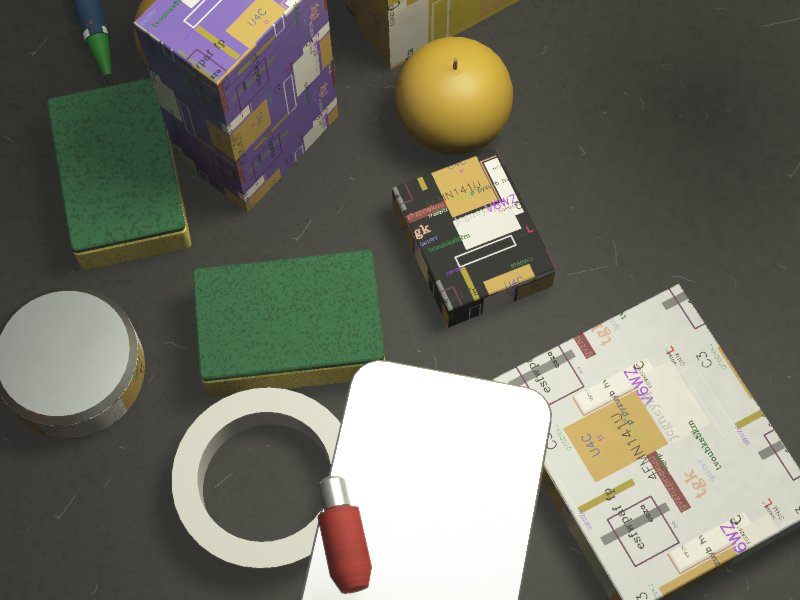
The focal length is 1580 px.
the surface at column 437, row 510 depth value (cm)	62.4
depth to the box seen at column 472, row 237 (cm)	94.0
the surface at column 335, row 21 depth (from camera) (cm)	103.2
the sponge seen at column 117, row 175 camera distance (cm)	95.5
est. distance the plug seen at column 343, row 537 to the surface at column 335, row 21 (cm)	50.8
depth to the plug seen at column 343, row 537 (cm)	60.3
